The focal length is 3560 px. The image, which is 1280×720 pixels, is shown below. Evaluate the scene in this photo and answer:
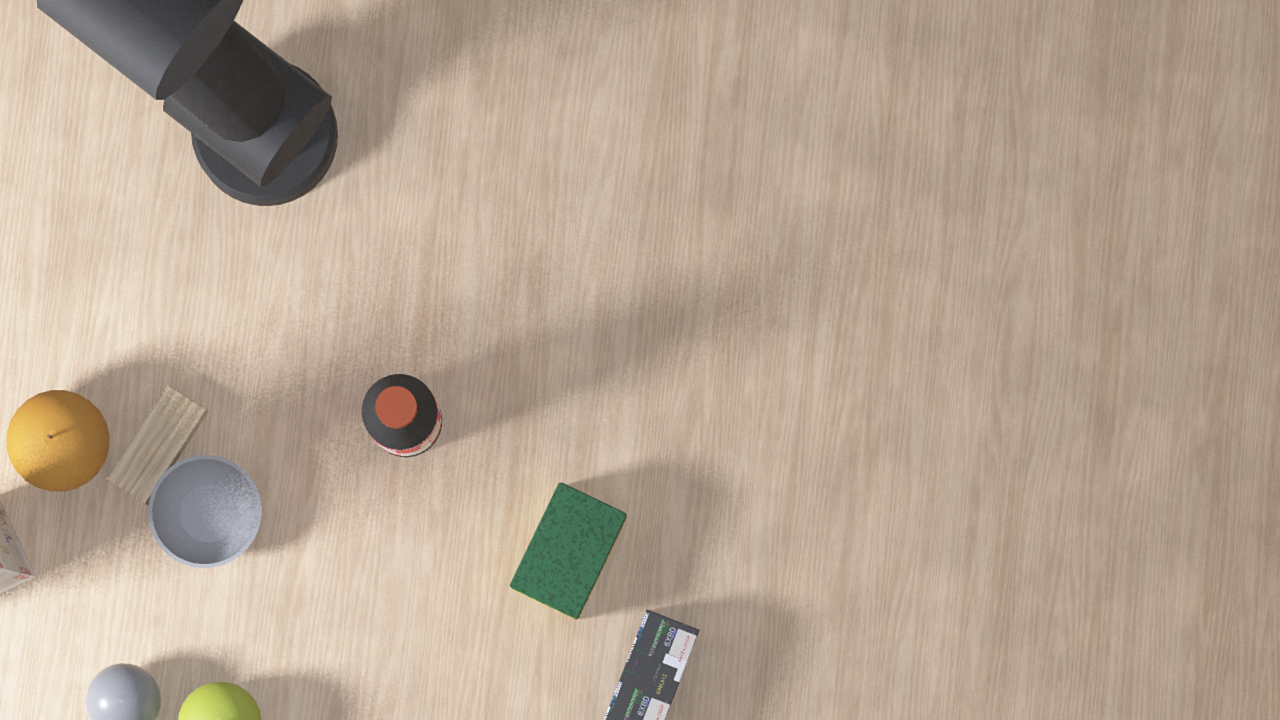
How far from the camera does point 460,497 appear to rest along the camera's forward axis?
2736 mm

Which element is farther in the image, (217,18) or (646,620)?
(646,620)

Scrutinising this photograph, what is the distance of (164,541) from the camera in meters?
2.706

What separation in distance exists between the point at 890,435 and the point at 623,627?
0.829ft

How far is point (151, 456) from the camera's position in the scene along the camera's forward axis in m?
2.717

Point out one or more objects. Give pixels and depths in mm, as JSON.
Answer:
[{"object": "ball", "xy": [123, 694], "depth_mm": 2663}, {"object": "block", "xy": [157, 444], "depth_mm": 2718}]

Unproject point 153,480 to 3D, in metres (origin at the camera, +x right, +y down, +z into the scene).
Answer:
(-0.371, 0.092, 2.715)

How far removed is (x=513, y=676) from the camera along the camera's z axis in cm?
272.2

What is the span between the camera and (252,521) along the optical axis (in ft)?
8.907

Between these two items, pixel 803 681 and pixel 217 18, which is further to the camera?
pixel 803 681

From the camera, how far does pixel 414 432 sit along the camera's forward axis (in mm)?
2637

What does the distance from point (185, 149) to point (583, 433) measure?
1.244 feet

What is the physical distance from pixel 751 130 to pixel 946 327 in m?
0.215

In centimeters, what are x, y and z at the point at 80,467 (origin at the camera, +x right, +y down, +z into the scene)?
(-42.0, 8.1, 267.6)

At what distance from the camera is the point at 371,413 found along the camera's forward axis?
8.649 feet

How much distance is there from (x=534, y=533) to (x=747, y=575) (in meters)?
0.170

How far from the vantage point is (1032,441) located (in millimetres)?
2743
